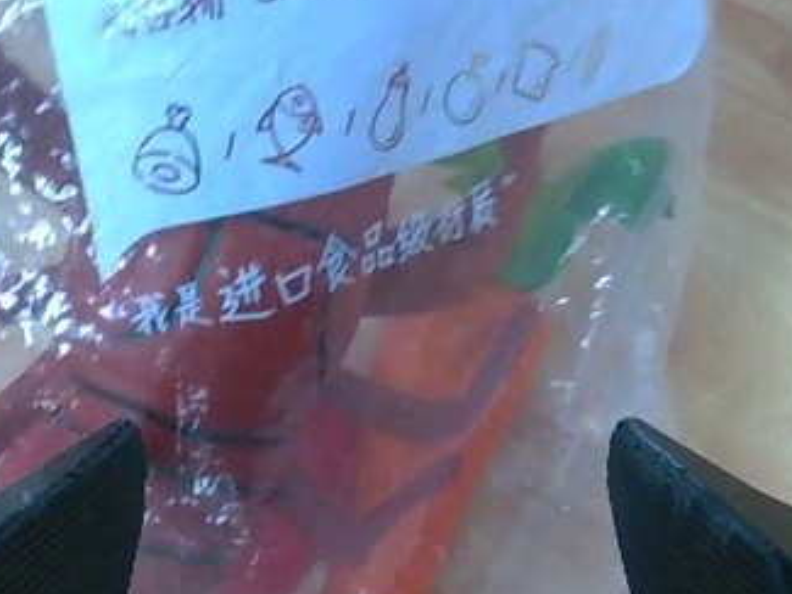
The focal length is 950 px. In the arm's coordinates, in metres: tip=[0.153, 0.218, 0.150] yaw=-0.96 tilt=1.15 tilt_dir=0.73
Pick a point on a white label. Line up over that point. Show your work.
White label: at (315, 13)
Going straight down, the gripper lands at: (499, 512)
Gap right in the picture: about -0.002 m
Gap up in the picture: about 0.064 m
Picture right, in the arm's axes = (cos(yaw), sin(yaw)) = (cos(-0.96), sin(-0.96)) = (0.574, -0.819)
Picture up, in the arm's axes = (-sin(yaw), cos(yaw)) = (0.819, 0.574)
Move = gap right * picture right + gap up * picture up = -0.002 * (0.574, -0.819) + 0.064 * (0.819, 0.574) = (0.051, 0.038) m
Goal = tip + move = (0.153, 0.218) + (0.051, 0.038) = (0.204, 0.256) m
Distance to move = sqrt(0.051^2 + 0.038^2) = 0.064 m
Already lined up (within 0.02 m)? 0.064 >= 0.02, so no
